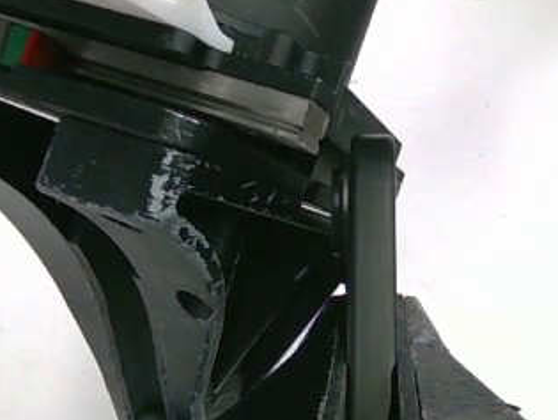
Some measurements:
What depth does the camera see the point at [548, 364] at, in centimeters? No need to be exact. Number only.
36
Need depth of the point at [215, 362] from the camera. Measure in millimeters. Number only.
159
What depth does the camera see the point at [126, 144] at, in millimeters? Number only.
104
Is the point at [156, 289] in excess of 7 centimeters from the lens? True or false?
true
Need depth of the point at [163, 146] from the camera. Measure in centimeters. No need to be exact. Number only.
10
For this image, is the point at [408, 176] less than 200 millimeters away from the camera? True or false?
false
